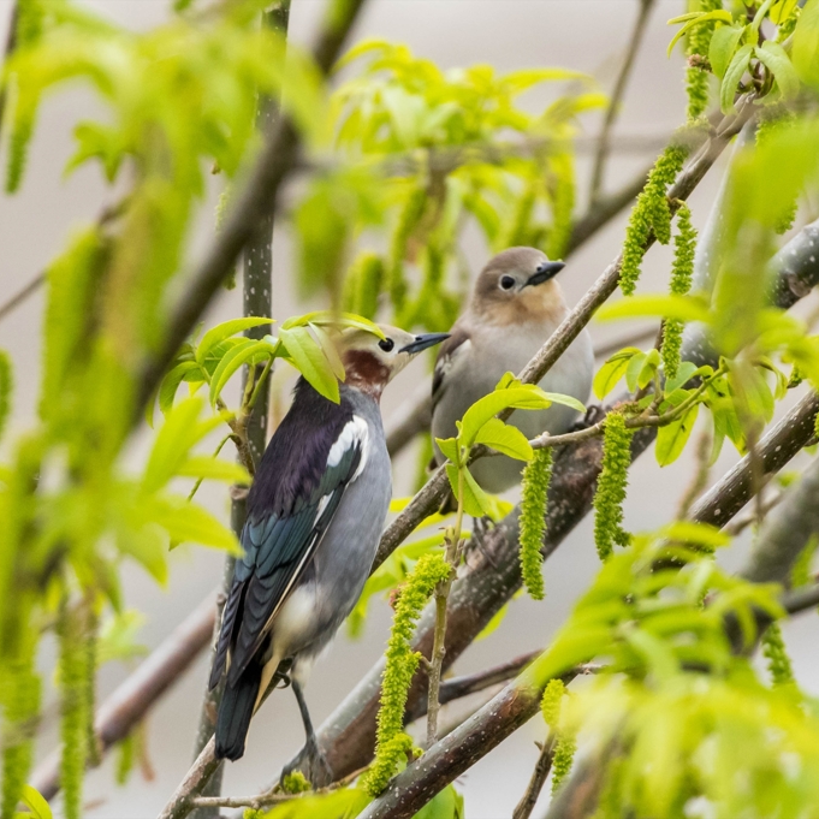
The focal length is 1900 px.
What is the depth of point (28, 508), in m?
0.34
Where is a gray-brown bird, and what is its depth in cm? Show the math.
Pixel: (508, 349)
Edge pixels: (482, 487), (532, 248)
Size in pixels = sqrt((532 - 482)^2 + (487 - 248)^2) = 244 px
Actual size ≈ 9.9 cm
Depth = focal length * actual size / size in pixels = 1900 * 9.9 / 244 = 77.1 cm
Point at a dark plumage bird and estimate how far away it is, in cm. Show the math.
Pixel: (309, 538)
Edge pixels: (231, 759), (383, 326)
Size in pixels = sqrt((383 - 231)^2 + (759 - 326)^2) = 459 px
Actual size ≈ 15.0 cm
Depth = focal length * actual size / size in pixels = 1900 * 15.0 / 459 = 62.1 cm
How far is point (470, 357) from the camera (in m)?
0.76
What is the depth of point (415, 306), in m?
0.58
